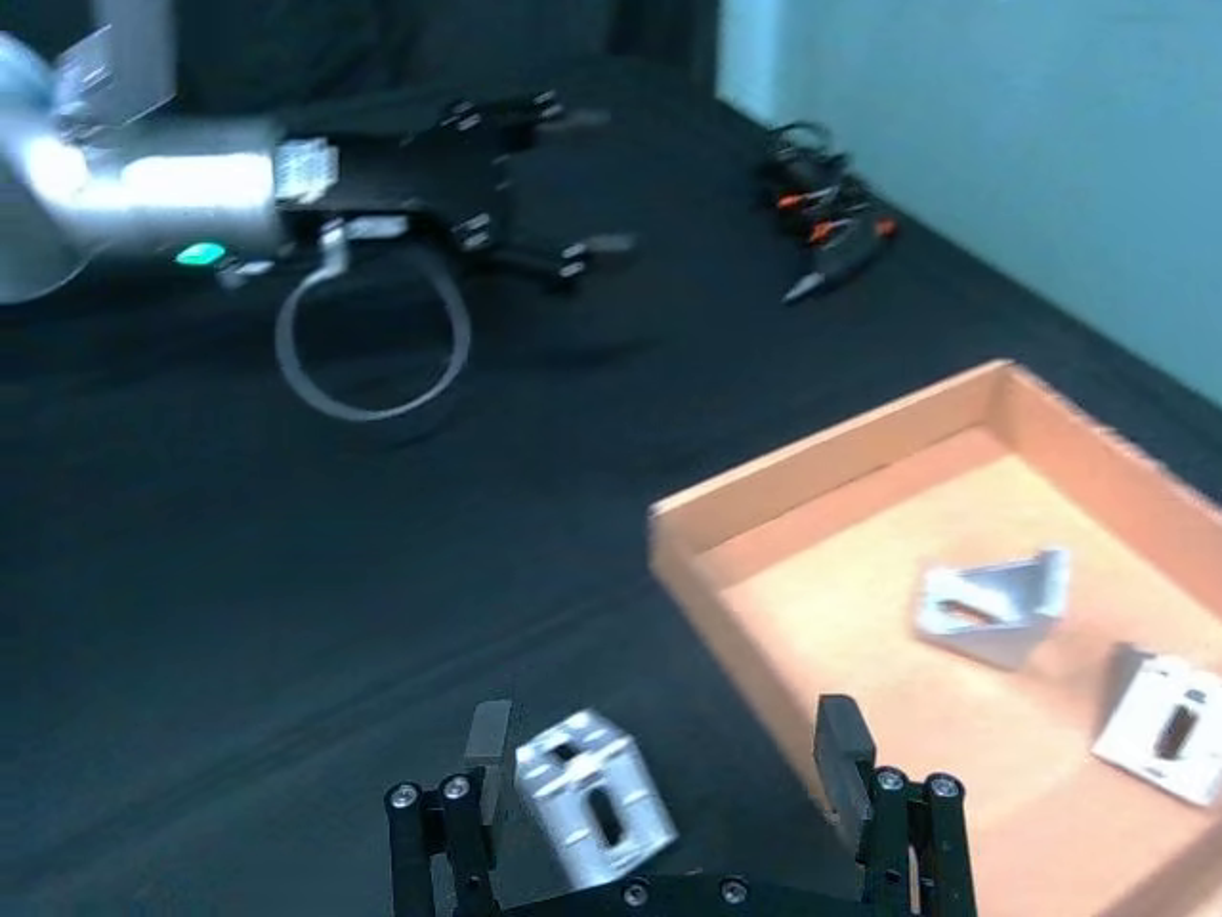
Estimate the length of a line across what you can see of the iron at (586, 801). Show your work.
Physical size ≈ 3.8 cm
Endpoints: (541, 827), (646, 768)
Apparent size = sqrt((646 - 541)^2 + (827 - 768)^2) = 120 px
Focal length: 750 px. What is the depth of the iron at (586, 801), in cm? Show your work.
Distance from the camera = focal length * physical size / apparent size = 750 * 3.8 / 120 = 23.8 cm
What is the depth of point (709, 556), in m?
0.330
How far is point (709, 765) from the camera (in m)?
0.269
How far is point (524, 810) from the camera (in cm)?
25.7
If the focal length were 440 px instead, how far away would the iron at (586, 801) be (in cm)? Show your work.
Distance from the camera = focal length * physical size / apparent size = 440 * 3.8 / 120 = 13.9 cm
